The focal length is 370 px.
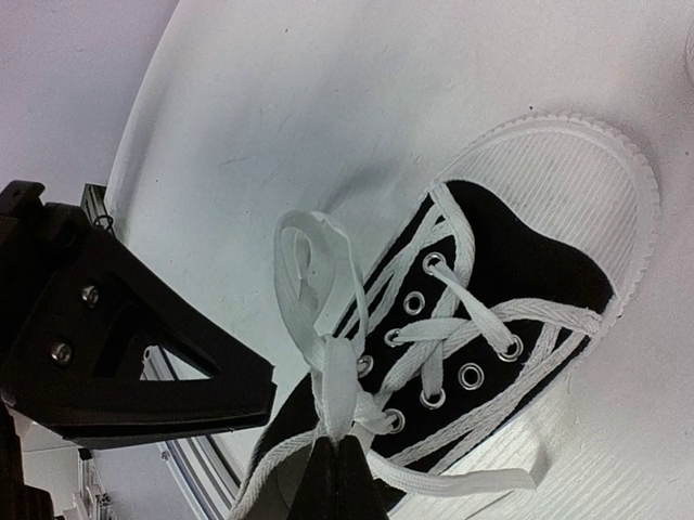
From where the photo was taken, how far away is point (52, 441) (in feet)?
4.005

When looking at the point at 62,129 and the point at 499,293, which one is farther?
the point at 62,129

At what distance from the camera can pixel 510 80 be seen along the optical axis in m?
0.152

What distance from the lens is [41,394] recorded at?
8.2cm

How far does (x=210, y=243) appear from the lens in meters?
0.303

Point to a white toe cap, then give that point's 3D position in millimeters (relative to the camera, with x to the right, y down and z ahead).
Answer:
(564, 184), at (72, -24, 103)

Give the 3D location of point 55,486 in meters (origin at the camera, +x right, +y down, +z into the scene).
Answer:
(-1.329, 1.060, 1.175)

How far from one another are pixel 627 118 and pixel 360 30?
16.9 cm

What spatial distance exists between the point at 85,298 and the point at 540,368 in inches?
5.81

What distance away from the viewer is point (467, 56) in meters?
0.165

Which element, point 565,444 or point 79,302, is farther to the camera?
point 565,444

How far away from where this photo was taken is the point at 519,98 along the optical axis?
0.149m

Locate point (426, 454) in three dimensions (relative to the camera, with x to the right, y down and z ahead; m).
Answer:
(0.029, 0.063, 0.109)

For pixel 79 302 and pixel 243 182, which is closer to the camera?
pixel 79 302

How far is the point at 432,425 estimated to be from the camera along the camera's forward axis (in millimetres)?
111

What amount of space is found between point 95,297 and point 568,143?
0.164 m

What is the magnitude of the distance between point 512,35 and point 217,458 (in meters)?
0.372

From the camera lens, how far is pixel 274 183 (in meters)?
0.254
